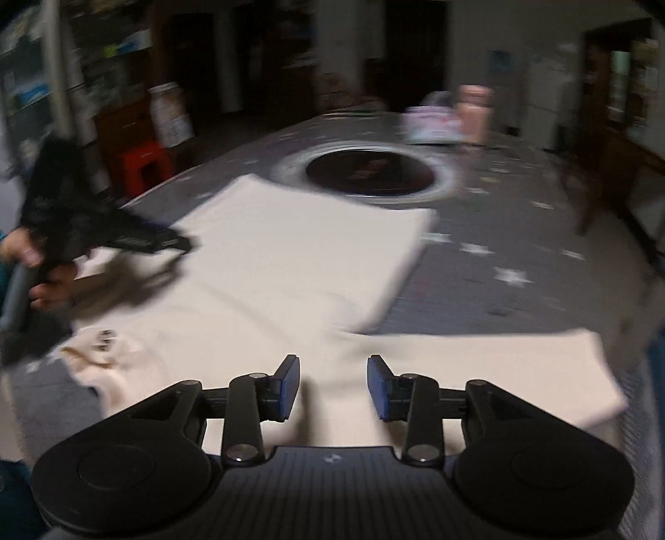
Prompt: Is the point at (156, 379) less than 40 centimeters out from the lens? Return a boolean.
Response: True

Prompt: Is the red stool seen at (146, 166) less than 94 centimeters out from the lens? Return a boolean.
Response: False

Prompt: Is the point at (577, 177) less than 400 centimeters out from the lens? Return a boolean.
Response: True

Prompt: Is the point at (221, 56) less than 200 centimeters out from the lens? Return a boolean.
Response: False

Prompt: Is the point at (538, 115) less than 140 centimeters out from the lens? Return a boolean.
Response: False

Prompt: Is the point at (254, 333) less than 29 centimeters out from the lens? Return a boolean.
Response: True

